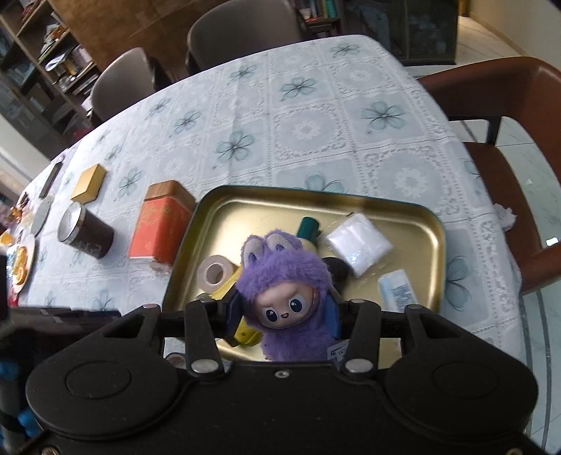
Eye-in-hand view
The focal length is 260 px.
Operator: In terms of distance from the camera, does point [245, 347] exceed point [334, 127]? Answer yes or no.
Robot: No
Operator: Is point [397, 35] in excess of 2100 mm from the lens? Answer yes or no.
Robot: No
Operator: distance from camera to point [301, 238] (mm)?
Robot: 279 mm
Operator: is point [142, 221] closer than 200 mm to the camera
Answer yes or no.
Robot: No
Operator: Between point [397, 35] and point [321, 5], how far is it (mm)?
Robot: 595 mm
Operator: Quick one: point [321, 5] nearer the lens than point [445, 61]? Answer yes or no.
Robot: Yes
